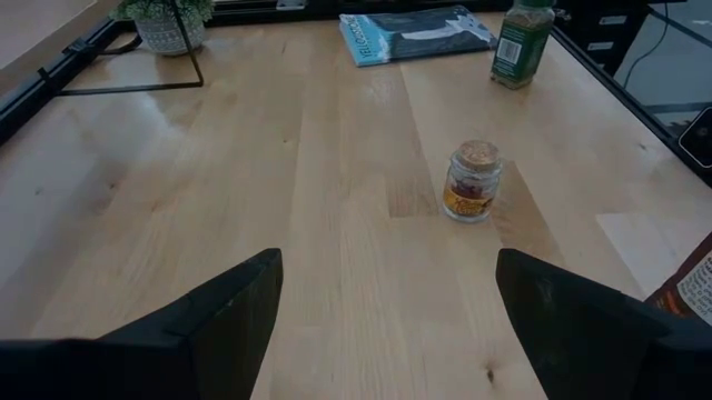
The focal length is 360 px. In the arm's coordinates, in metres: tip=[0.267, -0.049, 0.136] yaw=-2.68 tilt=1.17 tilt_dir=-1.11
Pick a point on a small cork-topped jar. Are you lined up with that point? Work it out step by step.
Small cork-topped jar: at (472, 181)
Spot straight below the gripper: below the picture
Gap right in the picture ~ 0.074 m
Gap up in the picture ~ 0.142 m
Picture right, in the arm's axes = (cos(yaw), sin(yaw)) = (cos(-2.68), sin(-2.68)) = (-0.895, -0.445)
Picture up, in the arm's axes = (-sin(yaw), cos(yaw)) = (0.445, -0.895)
Move = gap right * picture right + gap up * picture up = 0.074 * (-0.895, -0.445) + 0.142 * (0.445, -0.895) = (-0.003, -0.160) m
New position = tip + move = (0.267, -0.049) + (-0.003, -0.160) = (0.264, -0.209) m
Distance to move = sqrt((-0.003)**2 + (-0.160)**2) = 0.160 m
Lined up (within 0.02 m)? 0.160 >= 0.02, so no
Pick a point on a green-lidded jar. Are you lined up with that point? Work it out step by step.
Green-lidded jar: at (521, 45)
Spot straight below the gripper: below the picture
Gap right in the picture ~ 0.176 m
Gap up in the picture ~ 0.359 m
Picture right, in the arm's axes = (cos(yaw), sin(yaw)) = (cos(-2.68), sin(-2.68)) = (-0.895, -0.445)
Picture up, in the arm's axes = (-sin(yaw), cos(yaw)) = (0.445, -0.895)
Move = gap right * picture right + gap up * picture up = 0.176 * (-0.895, -0.445) + 0.359 * (0.445, -0.895) = (0.002, -0.400) m
New position = tip + move = (0.267, -0.049) + (0.002, -0.400) = (0.269, -0.449) m
Distance to move = sqrt(0.002**2 + (-0.400)**2) = 0.400 m
Lined up (within 0.02 m)? 0.400 >= 0.02, so no
